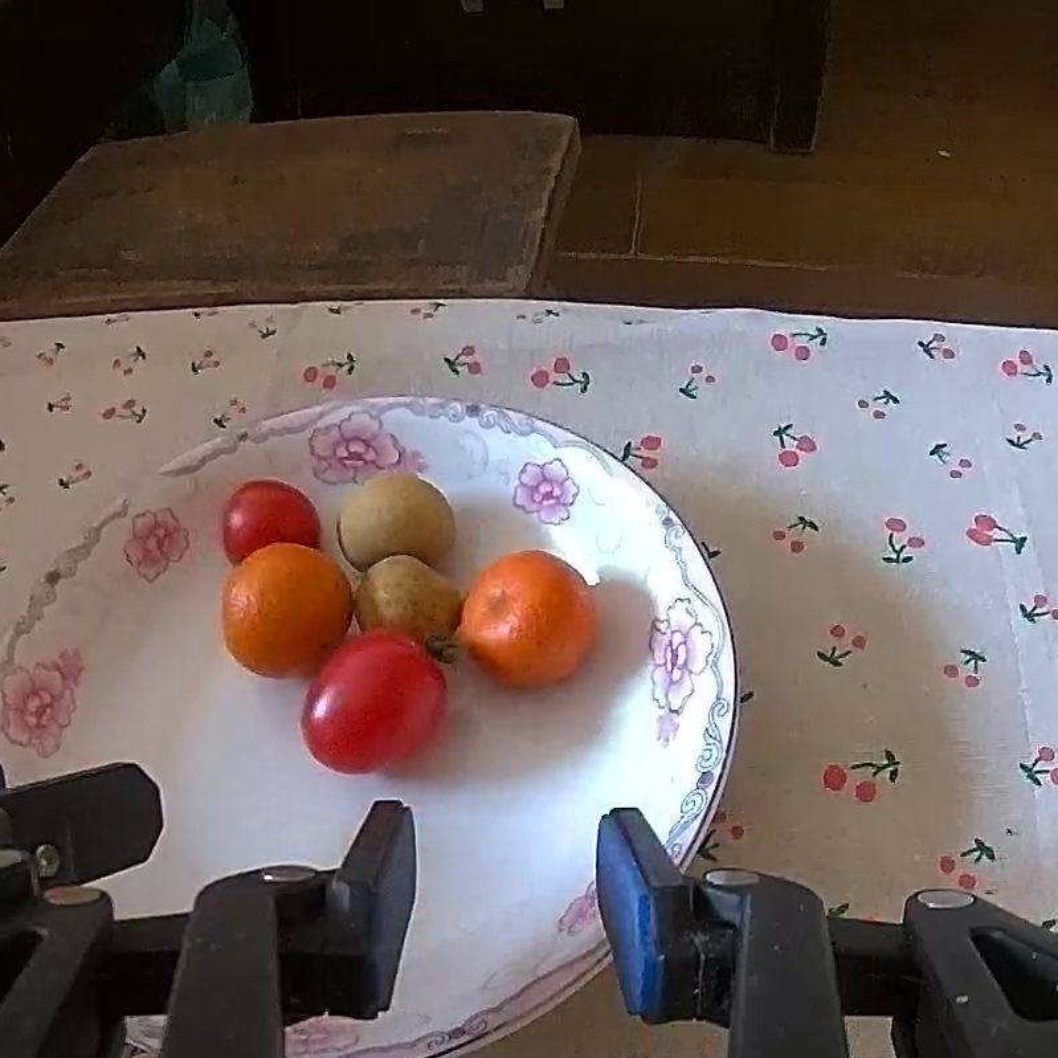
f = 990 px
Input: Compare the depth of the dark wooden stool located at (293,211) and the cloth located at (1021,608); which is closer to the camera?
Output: cloth
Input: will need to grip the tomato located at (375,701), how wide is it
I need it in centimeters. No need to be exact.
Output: 3
